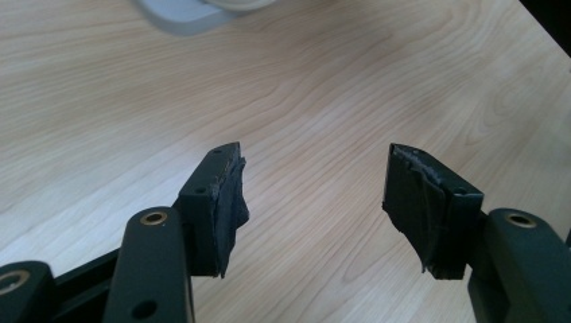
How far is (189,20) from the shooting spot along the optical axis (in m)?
0.193

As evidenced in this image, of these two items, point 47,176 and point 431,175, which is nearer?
point 431,175

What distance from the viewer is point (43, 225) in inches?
5.20

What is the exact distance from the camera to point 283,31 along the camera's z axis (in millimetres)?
237

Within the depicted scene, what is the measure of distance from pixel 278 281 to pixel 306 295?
1.8 centimetres

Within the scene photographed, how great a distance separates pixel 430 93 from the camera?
279 millimetres

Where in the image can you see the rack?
(187, 14)

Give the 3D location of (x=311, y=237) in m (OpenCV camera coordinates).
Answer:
(0.016, 0.046, 0.178)

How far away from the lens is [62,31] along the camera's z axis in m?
0.170

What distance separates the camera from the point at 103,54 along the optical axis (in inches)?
6.83

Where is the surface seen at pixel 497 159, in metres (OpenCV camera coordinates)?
(0.205, -0.002, 0.281)

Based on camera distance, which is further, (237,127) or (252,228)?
(237,127)

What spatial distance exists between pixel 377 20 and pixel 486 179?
0.185 meters

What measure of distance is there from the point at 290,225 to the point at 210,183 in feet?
0.351

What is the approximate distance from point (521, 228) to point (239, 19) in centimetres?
22.1

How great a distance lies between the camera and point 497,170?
274mm

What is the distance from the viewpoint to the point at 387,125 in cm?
24.1

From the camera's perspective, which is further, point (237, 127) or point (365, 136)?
point (365, 136)
